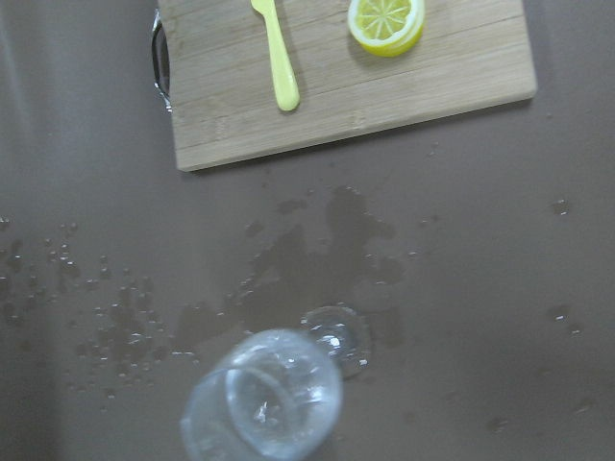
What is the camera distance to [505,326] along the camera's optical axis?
1.213 feet

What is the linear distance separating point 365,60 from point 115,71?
0.279m

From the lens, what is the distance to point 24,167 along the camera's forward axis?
521 mm

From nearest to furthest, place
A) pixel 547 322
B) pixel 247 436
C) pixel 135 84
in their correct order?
pixel 247 436, pixel 547 322, pixel 135 84

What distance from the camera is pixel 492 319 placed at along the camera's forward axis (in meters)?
0.373

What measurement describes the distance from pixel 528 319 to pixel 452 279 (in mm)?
67

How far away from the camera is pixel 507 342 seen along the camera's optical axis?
0.369 meters

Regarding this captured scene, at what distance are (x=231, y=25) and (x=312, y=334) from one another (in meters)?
0.308

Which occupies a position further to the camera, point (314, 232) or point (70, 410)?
point (70, 410)

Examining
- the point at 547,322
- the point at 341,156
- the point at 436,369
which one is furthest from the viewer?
the point at 341,156

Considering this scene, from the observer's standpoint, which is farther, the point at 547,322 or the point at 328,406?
the point at 547,322

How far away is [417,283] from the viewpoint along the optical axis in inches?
15.40

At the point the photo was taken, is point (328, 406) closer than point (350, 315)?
Yes

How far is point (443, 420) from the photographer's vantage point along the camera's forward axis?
381 mm

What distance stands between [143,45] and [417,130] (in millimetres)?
307

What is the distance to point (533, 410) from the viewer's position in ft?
1.187

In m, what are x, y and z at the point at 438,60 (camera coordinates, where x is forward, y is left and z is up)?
(0.378, -0.111, 0.143)

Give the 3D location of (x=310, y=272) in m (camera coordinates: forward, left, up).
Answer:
(0.419, -0.002, -0.041)

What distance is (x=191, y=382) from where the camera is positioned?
451mm

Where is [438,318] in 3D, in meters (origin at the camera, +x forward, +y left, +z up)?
(0.385, -0.113, -0.077)

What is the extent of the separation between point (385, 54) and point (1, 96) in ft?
1.518

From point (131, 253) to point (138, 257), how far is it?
0.036 ft

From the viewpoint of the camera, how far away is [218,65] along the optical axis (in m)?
0.435
